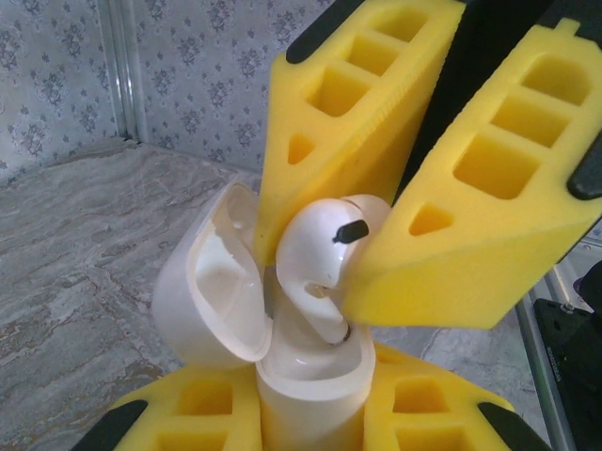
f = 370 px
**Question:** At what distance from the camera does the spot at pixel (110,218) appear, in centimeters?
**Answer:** Maybe 49.0 cm.

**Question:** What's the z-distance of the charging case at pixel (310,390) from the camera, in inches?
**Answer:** The charging case at pixel (310,390) sits about 2.3 in away.

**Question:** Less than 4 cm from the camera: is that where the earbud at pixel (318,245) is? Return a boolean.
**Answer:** false

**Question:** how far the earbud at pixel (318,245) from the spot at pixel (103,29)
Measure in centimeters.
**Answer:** Straight line: 73.6 cm.

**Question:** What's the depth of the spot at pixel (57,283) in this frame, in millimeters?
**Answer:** Approximately 388 mm.

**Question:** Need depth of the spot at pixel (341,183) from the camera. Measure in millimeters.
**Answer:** It's 63 mm away.

